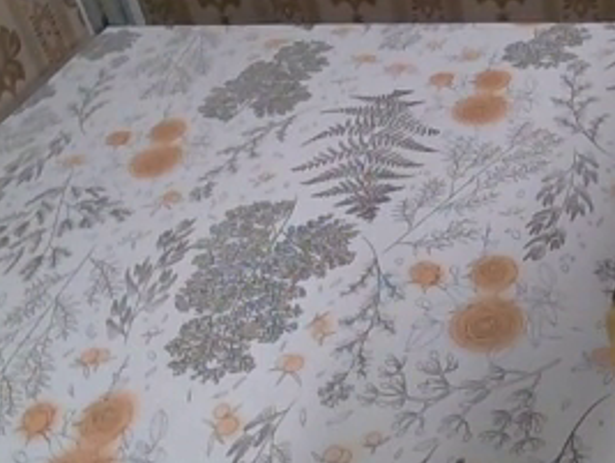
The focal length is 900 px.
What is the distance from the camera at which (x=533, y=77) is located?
65.5cm

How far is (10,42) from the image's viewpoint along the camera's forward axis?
2.759ft

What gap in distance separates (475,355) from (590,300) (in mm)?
71

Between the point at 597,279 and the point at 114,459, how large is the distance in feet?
0.874

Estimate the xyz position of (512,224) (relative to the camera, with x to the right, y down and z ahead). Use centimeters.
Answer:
(12.4, -0.4, 52.9)

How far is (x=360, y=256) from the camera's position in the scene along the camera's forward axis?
1.764 ft

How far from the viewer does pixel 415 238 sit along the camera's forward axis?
54.0cm

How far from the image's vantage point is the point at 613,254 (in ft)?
1.601

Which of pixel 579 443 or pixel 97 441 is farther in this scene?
pixel 97 441

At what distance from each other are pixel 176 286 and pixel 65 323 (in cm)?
6.6

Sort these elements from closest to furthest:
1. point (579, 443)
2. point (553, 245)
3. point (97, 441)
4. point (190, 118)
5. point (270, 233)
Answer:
point (579, 443) < point (97, 441) < point (553, 245) < point (270, 233) < point (190, 118)

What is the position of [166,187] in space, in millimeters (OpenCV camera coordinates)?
(-95, -31, 646)

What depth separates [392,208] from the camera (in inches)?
22.37

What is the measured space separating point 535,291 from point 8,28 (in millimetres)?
568

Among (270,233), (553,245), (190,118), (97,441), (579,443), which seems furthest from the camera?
(190,118)

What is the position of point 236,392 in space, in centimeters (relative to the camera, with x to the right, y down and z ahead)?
(-3.5, 8.3, 47.5)

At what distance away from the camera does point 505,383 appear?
436 millimetres

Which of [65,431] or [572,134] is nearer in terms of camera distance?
[65,431]

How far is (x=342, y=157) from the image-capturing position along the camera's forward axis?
626mm

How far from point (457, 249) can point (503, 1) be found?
0.348 metres

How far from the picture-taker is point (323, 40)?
2.535ft

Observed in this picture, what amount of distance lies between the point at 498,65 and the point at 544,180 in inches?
6.18

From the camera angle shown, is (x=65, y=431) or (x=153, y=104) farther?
(x=153, y=104)
